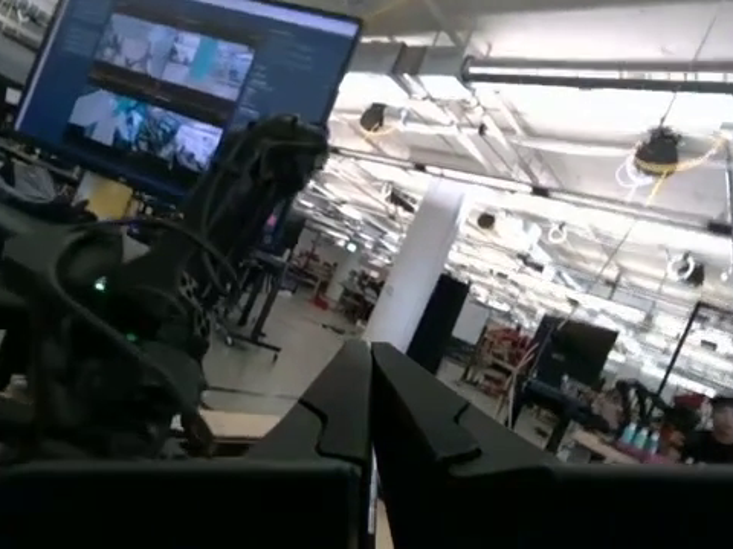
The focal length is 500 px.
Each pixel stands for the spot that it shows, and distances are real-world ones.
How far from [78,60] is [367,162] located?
4.35 metres

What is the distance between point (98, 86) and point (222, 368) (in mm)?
3141

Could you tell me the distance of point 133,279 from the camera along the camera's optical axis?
1.127 feet

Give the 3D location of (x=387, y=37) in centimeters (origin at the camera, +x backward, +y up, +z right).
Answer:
(-393.8, 187.2, 15.3)

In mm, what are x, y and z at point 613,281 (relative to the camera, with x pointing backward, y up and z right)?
(-4950, -67, 2338)

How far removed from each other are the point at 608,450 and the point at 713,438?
88.0 cm

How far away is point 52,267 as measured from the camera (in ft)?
0.93

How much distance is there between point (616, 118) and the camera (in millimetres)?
3846

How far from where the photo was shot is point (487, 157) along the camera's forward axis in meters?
4.98

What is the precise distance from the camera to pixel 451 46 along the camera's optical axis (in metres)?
3.77

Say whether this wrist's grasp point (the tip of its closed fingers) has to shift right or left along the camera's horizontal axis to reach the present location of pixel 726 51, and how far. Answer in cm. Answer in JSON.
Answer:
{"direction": "right", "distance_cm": 190.8}

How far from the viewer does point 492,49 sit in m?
3.62

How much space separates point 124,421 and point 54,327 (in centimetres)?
7.3

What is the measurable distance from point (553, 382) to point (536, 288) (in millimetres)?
1833

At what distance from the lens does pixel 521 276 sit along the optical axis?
203.68 inches

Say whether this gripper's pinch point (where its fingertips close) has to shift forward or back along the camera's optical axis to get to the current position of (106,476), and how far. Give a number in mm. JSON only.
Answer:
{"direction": "back", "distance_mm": 76}

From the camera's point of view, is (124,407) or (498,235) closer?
(124,407)

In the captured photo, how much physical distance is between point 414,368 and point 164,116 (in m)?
0.97

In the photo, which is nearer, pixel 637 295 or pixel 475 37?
pixel 475 37

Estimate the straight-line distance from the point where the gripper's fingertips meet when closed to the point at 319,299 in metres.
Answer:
5.19

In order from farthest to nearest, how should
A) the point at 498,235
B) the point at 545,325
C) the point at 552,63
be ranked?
the point at 498,235, the point at 545,325, the point at 552,63

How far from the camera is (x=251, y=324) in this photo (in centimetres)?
486.3

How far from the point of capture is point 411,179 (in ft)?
17.18

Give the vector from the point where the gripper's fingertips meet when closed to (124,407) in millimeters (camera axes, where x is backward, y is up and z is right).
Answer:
(-182, -63, -150)

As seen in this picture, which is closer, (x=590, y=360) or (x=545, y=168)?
(x=590, y=360)

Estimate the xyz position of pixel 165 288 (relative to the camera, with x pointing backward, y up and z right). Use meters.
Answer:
(-0.365, -0.011, -0.153)

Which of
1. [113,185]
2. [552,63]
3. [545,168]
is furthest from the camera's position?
[545,168]
